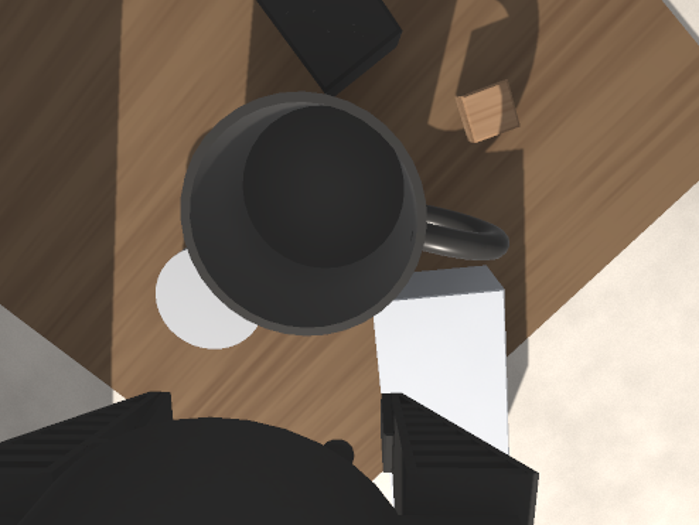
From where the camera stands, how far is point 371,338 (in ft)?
0.94

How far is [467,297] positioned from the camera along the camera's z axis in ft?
0.78

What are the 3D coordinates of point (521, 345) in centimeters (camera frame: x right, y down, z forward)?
(8.7, 4.2, 28.6)

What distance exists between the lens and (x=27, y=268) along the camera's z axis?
283 mm

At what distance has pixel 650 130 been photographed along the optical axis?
256 millimetres

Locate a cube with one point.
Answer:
(487, 111)

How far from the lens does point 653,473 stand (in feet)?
0.99

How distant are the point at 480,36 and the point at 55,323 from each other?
9.42 inches

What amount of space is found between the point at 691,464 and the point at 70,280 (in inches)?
13.16

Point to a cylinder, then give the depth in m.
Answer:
(197, 307), 0.247 m

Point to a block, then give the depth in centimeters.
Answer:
(449, 350), 24.2 centimeters

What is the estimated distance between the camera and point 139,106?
262mm

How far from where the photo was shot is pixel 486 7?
24.7 cm

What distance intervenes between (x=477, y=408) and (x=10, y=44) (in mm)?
254

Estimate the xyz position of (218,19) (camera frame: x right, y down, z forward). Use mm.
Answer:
(-55, -102, 252)

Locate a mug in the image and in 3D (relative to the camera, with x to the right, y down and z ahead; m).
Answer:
(314, 215), at (-0.015, -0.021, 0.267)

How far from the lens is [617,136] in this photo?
0.843 ft
